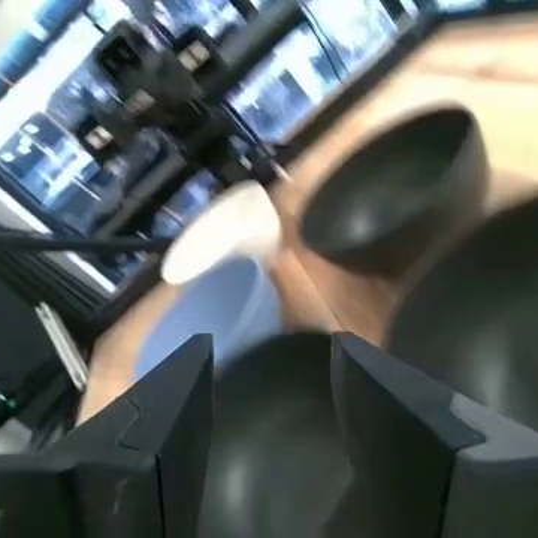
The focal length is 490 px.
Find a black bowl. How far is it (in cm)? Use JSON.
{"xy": [404, 193], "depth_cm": 42.8}
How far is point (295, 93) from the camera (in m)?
3.23
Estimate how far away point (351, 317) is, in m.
0.39
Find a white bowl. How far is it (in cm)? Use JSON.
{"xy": [208, 236], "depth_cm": 61.2}
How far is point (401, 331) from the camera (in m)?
0.26
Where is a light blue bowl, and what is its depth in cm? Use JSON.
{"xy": [227, 307], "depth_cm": 48.3}
